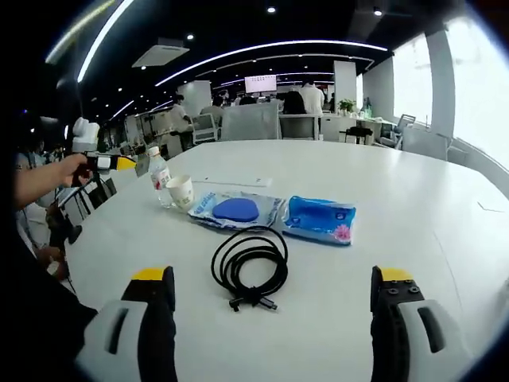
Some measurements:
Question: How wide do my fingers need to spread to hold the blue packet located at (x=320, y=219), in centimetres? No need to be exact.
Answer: 8

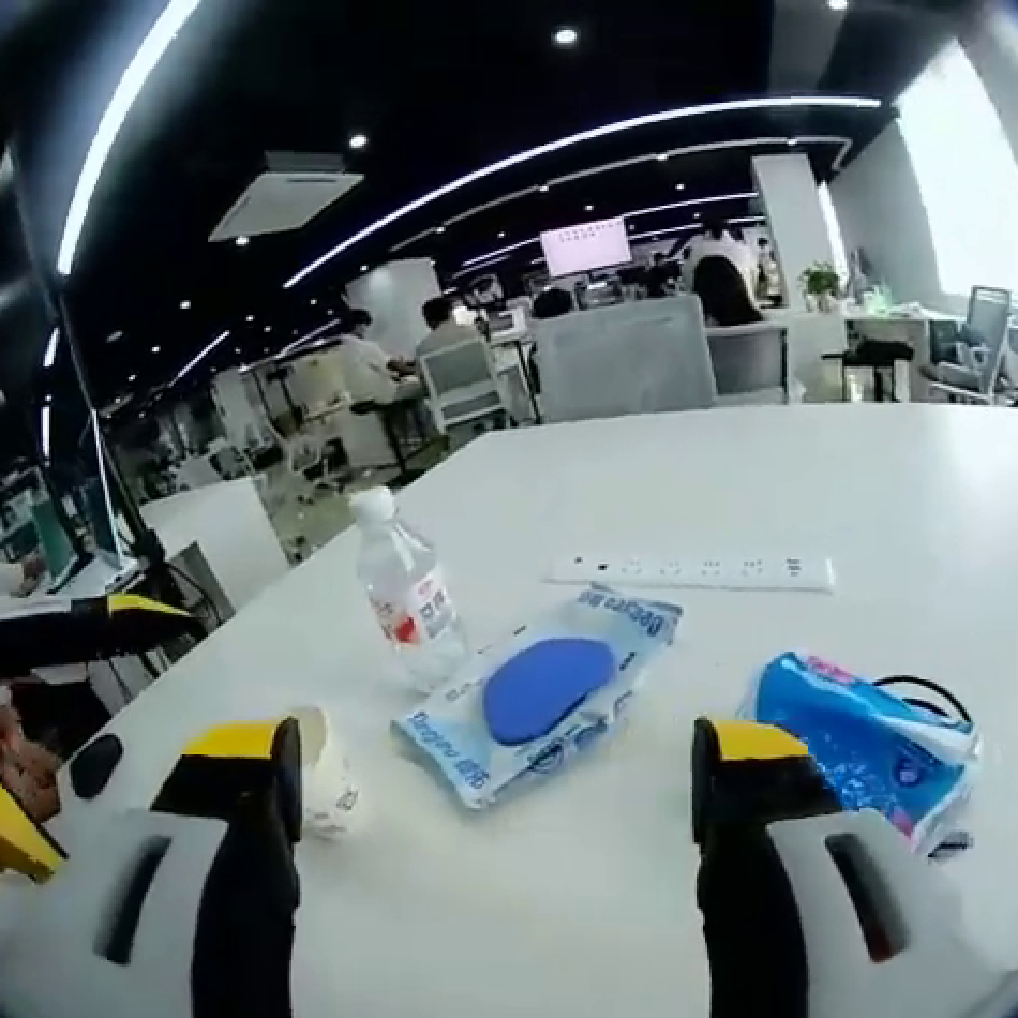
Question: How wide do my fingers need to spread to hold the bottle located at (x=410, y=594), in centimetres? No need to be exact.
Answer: 6

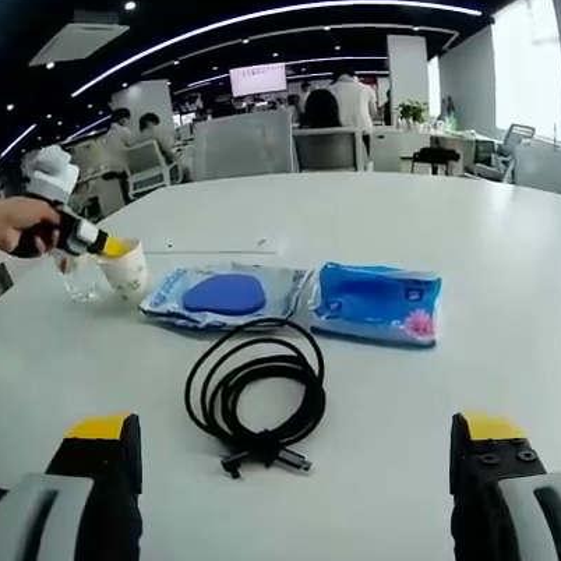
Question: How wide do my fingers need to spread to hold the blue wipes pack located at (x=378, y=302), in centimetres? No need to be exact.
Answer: 8

